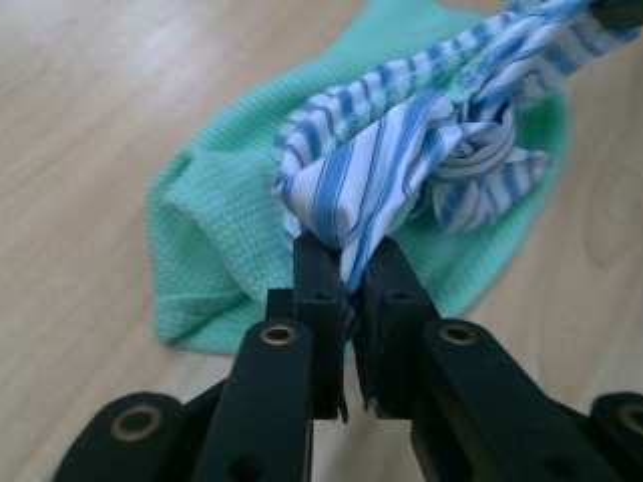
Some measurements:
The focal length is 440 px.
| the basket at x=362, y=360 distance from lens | basket not found |
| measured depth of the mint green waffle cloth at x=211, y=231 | 12.0cm |
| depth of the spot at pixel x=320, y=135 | 12.2cm |
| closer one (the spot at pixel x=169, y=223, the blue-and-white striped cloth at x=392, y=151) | the blue-and-white striped cloth at x=392, y=151 |
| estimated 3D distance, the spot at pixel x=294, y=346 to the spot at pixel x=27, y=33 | 26.0cm |
